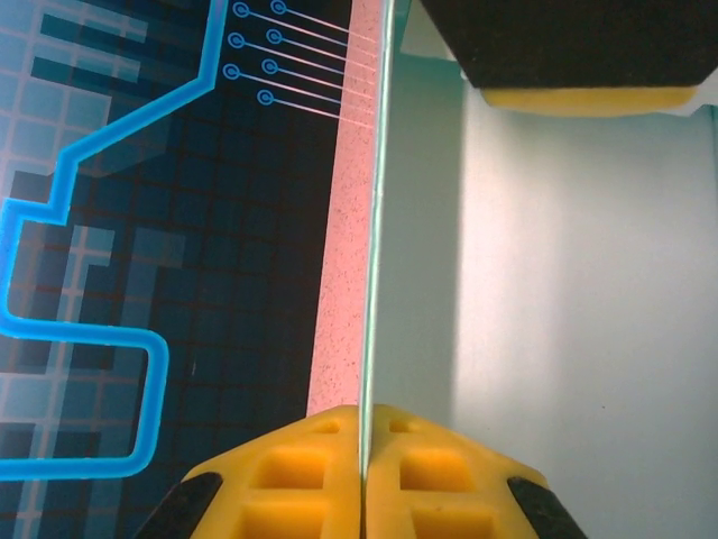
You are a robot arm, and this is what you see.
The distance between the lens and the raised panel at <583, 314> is 108 millimetres.
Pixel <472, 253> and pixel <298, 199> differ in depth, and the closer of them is pixel <472, 253>.
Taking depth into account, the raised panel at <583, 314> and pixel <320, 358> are 352 millimetres apart.
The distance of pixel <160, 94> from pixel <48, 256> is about 188 millimetres.
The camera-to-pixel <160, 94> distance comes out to 435 millimetres.
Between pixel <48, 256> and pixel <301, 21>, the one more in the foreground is pixel <48, 256>.
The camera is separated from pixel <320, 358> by 438 millimetres.
